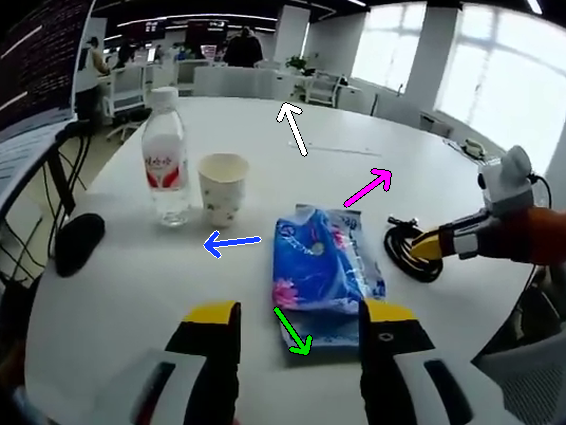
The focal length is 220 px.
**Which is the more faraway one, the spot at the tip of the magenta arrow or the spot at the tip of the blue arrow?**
The spot at the tip of the magenta arrow, I'd say.

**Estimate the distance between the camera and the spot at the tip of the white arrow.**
That's 946 millimetres.

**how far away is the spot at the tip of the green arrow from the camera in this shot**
178 millimetres.

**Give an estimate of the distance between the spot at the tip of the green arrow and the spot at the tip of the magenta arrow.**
~491 millimetres

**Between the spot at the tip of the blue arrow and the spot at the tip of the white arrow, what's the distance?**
My estimate is 873 millimetres.

